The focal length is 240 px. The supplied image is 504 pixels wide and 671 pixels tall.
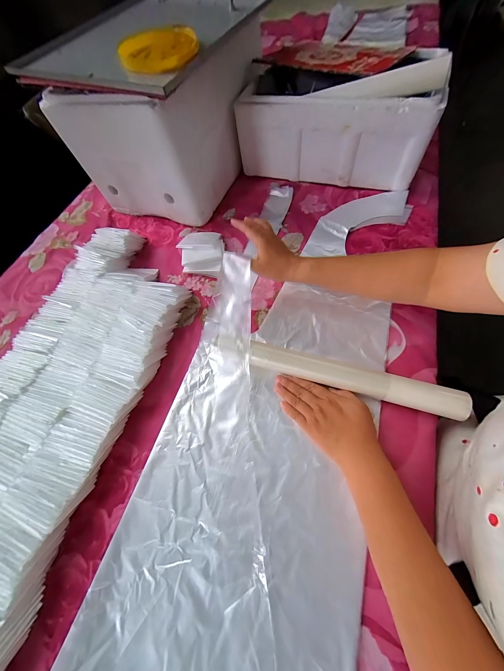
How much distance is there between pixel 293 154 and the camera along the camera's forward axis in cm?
52.8

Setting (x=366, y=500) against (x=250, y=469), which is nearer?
(x=366, y=500)

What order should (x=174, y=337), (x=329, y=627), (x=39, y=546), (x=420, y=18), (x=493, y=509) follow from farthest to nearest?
(x=420, y=18) → (x=174, y=337) → (x=39, y=546) → (x=329, y=627) → (x=493, y=509)

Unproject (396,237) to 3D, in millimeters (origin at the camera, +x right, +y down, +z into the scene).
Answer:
(290, -196, 480)

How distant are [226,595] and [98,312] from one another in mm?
452

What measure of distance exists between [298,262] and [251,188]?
0.333m

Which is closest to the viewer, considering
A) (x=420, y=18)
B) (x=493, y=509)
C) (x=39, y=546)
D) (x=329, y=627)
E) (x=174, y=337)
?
(x=493, y=509)

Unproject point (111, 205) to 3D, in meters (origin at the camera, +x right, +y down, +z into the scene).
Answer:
(-0.355, -0.329, 0.605)

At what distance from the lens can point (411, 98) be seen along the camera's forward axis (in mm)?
413

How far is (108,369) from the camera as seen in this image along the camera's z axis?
0.385 meters

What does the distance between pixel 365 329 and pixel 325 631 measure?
378 millimetres

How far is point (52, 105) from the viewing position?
0.426 metres

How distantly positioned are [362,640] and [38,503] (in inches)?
16.20

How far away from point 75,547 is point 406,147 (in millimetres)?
851

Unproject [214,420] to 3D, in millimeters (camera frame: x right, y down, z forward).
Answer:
(-59, 131, 371)

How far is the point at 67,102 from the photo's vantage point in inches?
16.18

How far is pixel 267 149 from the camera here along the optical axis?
53.4 centimetres

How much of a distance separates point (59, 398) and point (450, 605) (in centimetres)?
51.1

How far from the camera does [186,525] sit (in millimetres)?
316

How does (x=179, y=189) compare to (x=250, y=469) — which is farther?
(x=179, y=189)

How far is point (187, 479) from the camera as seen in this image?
340 millimetres

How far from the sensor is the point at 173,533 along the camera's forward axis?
12.40 inches

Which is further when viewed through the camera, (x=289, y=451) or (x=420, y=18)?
(x=420, y=18)
